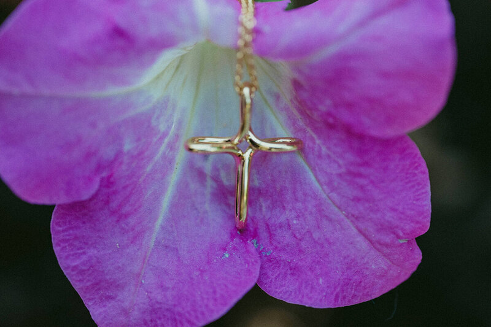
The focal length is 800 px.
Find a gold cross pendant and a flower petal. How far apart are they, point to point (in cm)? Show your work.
Gold cross pendant: at (240, 154), depth: about 11.6 cm
Flower petal: at (334, 208), depth: about 12.1 cm
Offset across the image: about 1.6 cm
Depth offset = 12.1 - 11.6 = 0.5 cm
Straight-line distance = sqrt(offset across the image^2 + depth offset^2) = sqrt(1.6^2 + 0.5^2) = 1.7 cm
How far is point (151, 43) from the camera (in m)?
0.104
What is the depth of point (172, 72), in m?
0.127
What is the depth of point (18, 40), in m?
0.099
